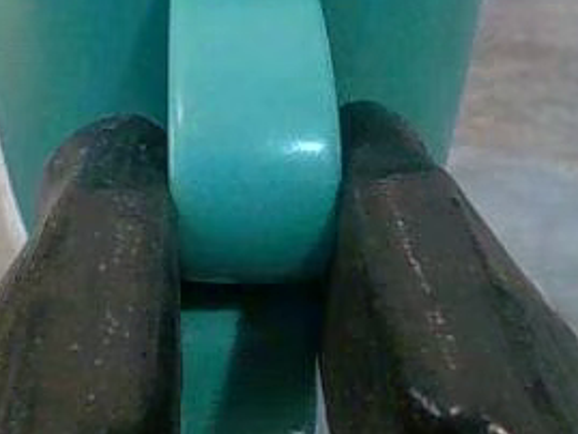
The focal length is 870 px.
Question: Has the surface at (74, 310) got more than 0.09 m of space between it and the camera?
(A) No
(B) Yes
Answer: A

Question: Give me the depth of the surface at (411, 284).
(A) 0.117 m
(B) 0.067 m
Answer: B

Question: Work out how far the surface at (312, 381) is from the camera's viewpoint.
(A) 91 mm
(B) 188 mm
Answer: A

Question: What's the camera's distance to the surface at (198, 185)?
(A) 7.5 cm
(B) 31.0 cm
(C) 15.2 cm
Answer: A

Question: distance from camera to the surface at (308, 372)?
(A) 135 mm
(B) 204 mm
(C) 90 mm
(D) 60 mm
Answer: C

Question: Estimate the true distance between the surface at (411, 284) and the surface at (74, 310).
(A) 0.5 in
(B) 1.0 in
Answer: B

